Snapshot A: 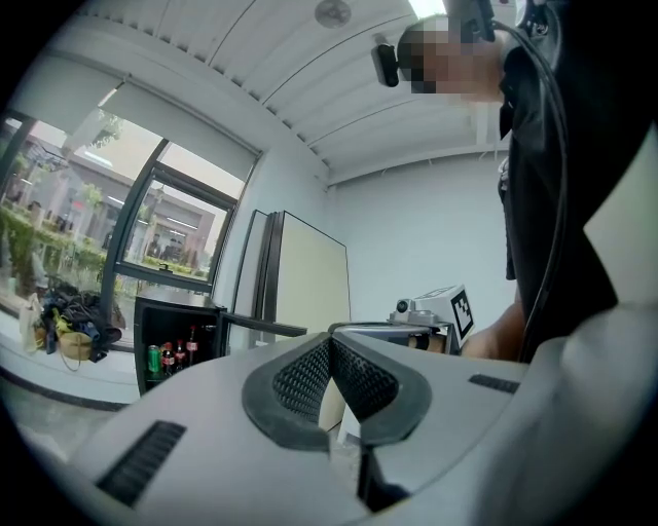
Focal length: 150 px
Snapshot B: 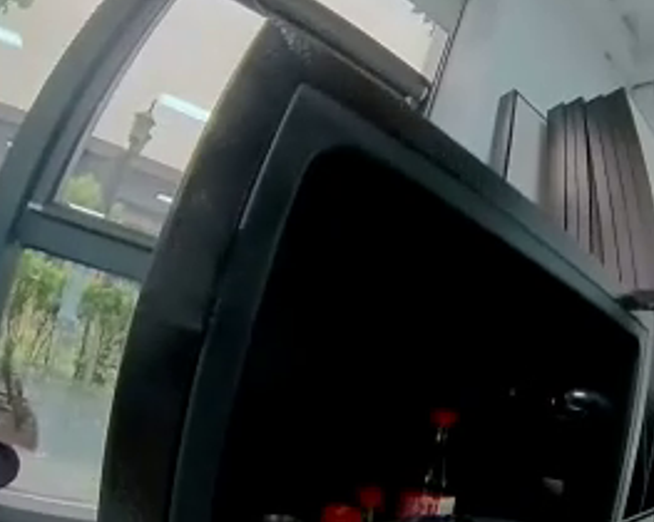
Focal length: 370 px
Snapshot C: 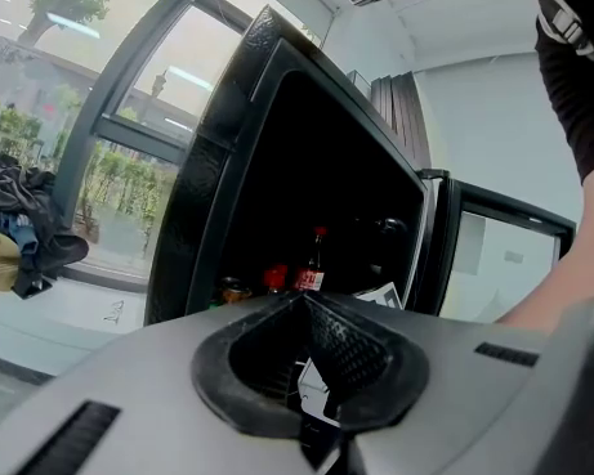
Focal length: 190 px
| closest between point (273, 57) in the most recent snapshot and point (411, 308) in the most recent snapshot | Point (273, 57) in the most recent snapshot. |
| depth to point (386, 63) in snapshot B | 125 cm. |
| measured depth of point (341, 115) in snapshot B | 15 cm. |
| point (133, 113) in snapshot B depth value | 94 cm. |
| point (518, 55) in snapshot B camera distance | 112 cm. |
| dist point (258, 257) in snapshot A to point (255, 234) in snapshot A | 20 cm. |
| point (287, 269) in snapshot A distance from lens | 109 cm. |
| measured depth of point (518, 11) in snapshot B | 117 cm. |
